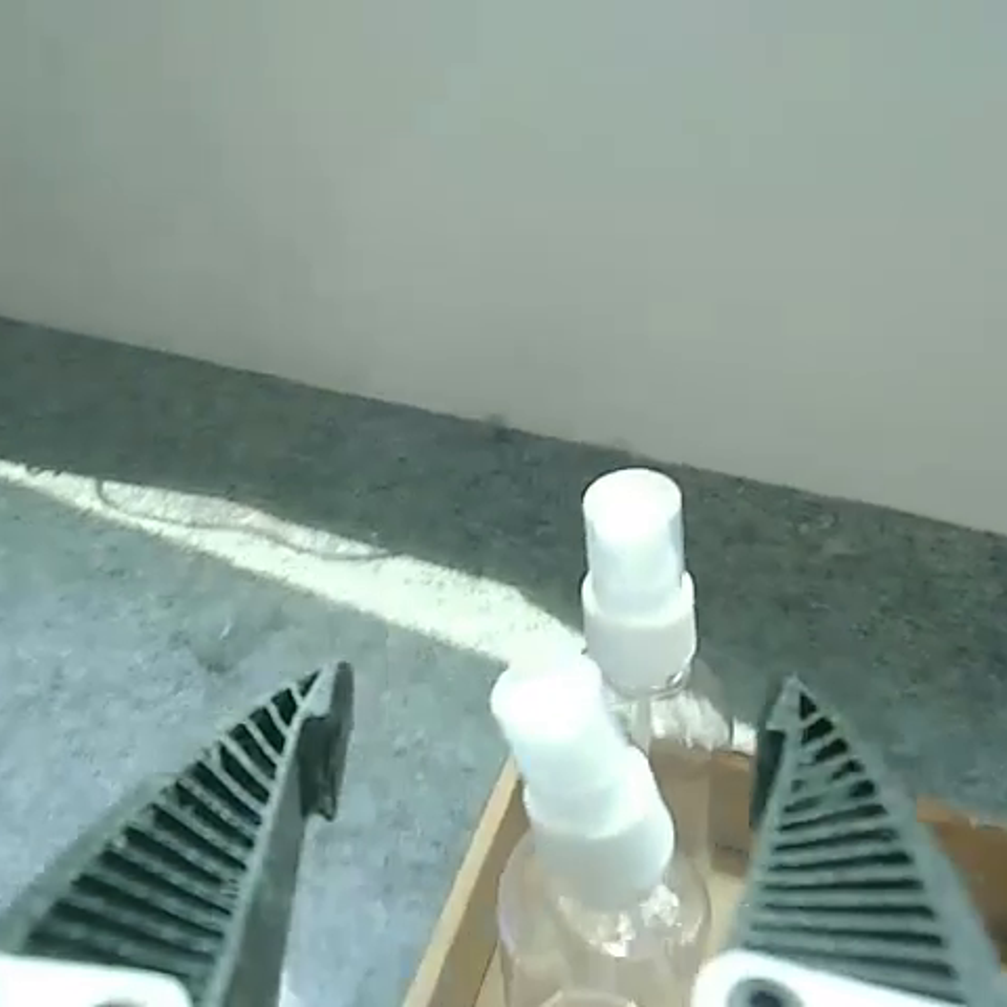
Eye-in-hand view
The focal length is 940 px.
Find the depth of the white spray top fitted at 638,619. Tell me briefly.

The range from the camera to the white spray top fitted at 638,619 is 18.1 centimeters.

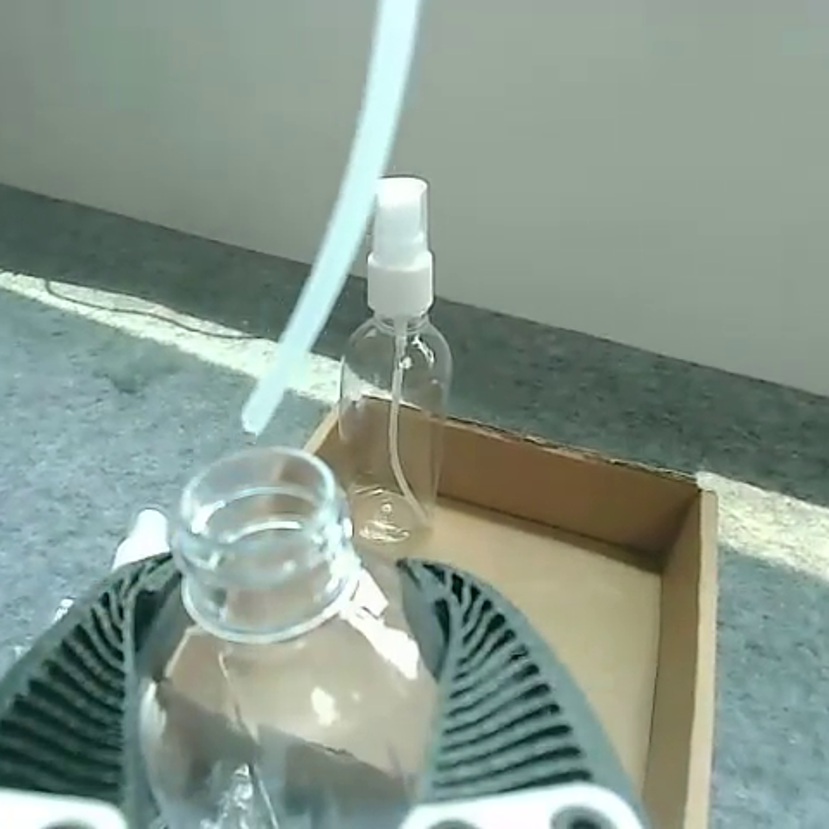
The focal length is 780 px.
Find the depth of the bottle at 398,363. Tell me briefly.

The range from the camera to the bottle at 398,363 is 27.4 centimeters.

